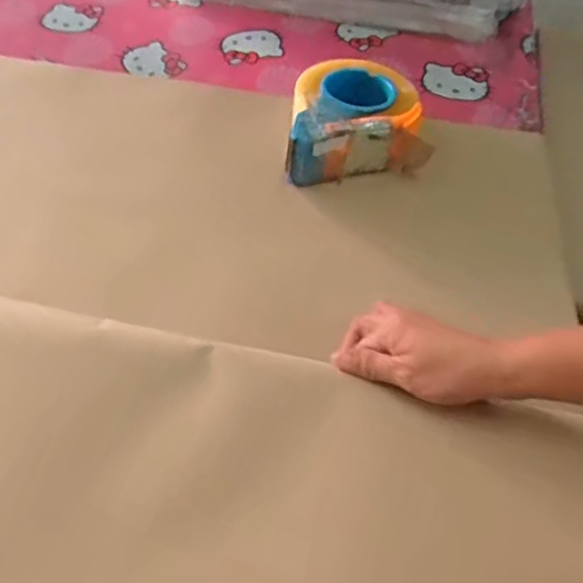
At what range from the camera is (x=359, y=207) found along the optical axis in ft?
2.184

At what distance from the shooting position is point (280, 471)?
0.454 m

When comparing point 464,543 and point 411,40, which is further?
point 411,40

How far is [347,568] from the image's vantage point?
17.41 inches

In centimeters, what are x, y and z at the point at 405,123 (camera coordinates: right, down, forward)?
(11.2, -16.8, 63.7)

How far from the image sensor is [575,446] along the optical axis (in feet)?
1.553

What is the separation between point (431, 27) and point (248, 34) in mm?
237

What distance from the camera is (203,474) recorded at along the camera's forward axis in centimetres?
44.9

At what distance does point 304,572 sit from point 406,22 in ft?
2.168

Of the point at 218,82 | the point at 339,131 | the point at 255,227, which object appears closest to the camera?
the point at 339,131

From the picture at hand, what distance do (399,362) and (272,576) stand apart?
157 mm

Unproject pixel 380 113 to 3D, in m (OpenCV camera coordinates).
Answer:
(0.090, -0.181, 0.647)

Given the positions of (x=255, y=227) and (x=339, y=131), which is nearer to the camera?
(x=339, y=131)

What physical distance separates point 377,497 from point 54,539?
0.205m

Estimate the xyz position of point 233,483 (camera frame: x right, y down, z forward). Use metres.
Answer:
(-0.040, 0.123, 0.450)

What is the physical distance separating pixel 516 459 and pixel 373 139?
312 millimetres

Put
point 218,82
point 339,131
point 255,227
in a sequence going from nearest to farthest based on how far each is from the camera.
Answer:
point 339,131
point 255,227
point 218,82

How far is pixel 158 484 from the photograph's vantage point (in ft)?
1.451

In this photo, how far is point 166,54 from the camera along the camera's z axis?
772 mm

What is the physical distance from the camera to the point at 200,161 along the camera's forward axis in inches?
25.59

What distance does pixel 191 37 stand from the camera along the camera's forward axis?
798 mm

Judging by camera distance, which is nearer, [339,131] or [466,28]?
[339,131]

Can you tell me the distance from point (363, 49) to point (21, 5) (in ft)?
1.576
